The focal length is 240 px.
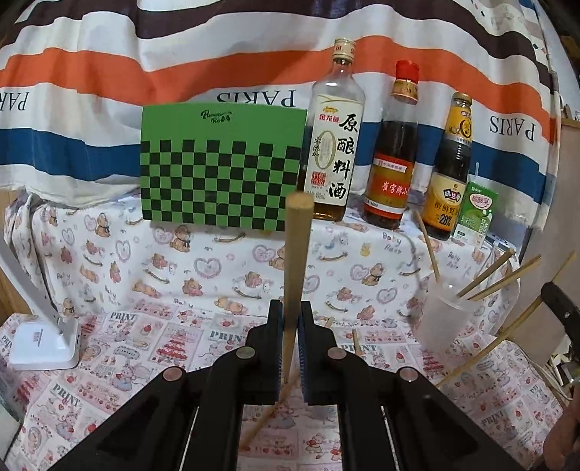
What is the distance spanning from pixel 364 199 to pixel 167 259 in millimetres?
292

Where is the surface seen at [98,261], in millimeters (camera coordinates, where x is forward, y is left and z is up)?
(272, 295, -36)

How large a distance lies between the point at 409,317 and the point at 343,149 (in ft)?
0.98

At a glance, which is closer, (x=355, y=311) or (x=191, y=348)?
(x=191, y=348)

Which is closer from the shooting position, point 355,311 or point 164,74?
point 164,74

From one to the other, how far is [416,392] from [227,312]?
1.011ft

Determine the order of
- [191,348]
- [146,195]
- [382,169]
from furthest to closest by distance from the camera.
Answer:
[382,169] > [191,348] > [146,195]

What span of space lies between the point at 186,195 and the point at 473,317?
56.3 cm

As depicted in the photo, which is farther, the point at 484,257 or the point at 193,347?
the point at 484,257

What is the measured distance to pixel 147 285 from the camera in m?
0.29

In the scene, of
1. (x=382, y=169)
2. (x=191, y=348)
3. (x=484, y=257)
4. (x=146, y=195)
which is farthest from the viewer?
(x=484, y=257)

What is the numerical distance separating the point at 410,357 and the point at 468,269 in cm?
19.2

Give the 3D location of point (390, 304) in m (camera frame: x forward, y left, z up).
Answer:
(0.340, -0.162, -0.108)

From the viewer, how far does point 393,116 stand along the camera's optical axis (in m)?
0.27

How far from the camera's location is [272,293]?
312 mm

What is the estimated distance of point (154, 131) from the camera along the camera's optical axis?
7.74 inches

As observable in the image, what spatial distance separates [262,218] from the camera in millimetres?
248

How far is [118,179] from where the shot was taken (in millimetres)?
279

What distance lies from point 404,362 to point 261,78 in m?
0.46

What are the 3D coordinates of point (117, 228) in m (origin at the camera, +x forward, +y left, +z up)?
(0.257, 0.234, 0.013)

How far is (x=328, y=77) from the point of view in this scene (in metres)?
0.25

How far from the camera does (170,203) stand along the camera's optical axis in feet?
0.76

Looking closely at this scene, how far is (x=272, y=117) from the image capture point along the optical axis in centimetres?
20.5
